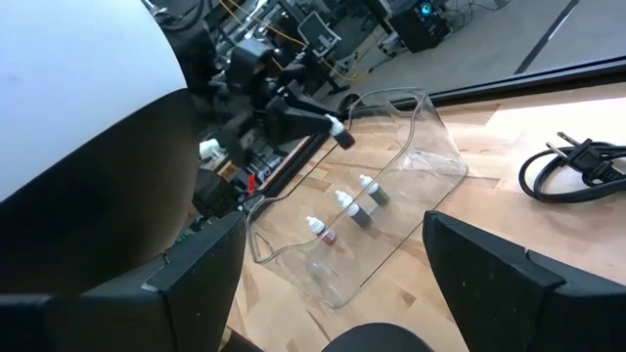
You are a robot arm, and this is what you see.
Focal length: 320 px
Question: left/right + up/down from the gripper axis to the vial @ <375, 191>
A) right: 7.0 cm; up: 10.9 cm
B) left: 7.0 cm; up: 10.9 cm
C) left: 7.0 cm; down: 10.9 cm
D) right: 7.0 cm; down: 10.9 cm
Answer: D

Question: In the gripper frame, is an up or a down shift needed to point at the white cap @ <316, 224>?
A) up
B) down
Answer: B

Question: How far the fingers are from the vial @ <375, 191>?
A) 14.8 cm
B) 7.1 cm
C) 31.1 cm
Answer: C

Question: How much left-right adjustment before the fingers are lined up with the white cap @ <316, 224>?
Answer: Left: 0.5 cm

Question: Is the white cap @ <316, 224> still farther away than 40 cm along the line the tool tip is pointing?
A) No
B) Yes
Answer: A

